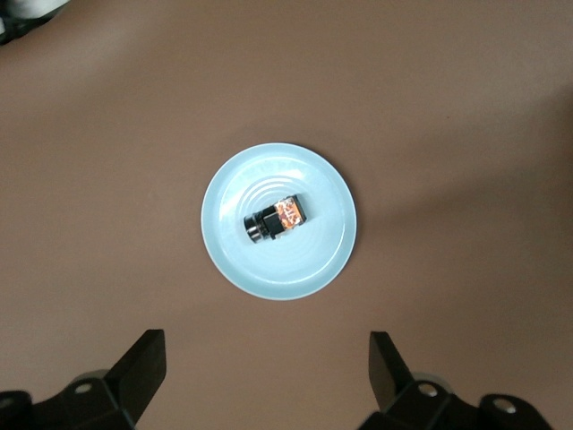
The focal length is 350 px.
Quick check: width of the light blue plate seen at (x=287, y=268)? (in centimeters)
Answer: Approximately 18.4 cm.
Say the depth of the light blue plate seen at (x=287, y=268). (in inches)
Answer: It's about 16.6 in away.
